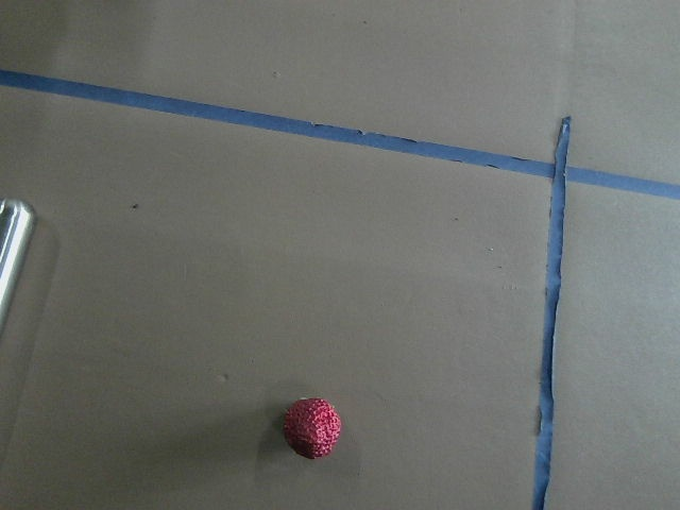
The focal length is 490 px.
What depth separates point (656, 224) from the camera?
32.9cm

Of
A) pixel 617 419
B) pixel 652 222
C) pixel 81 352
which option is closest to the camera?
pixel 81 352

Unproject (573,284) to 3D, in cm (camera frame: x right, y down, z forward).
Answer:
(14.9, 1.7, 31.7)

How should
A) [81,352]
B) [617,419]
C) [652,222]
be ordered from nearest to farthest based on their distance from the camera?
1. [81,352]
2. [617,419]
3. [652,222]

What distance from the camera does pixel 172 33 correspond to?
0.32 meters

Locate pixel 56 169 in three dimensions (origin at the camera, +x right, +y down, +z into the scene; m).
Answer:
(-0.169, -0.053, 0.295)

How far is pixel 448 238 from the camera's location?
31.3 centimetres

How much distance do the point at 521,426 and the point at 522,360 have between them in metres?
0.04

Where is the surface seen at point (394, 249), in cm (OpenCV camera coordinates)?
(3.4, -0.5, 30.8)

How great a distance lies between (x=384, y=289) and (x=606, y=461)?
171 mm

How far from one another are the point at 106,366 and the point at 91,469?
56mm

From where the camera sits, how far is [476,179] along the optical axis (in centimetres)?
32.1

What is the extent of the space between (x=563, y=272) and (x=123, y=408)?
279mm

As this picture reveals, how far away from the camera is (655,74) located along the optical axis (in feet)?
1.14

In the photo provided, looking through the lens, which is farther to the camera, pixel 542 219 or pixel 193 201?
pixel 542 219

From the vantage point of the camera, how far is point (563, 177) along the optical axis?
327mm

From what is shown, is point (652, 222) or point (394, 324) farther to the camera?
point (652, 222)

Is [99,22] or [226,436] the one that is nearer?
[226,436]

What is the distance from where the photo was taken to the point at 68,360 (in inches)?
10.99

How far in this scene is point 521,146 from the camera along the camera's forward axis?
32.8 centimetres

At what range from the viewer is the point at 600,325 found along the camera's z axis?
1.031 feet

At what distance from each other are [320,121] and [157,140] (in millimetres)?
101

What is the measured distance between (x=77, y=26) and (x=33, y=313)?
0.592ft
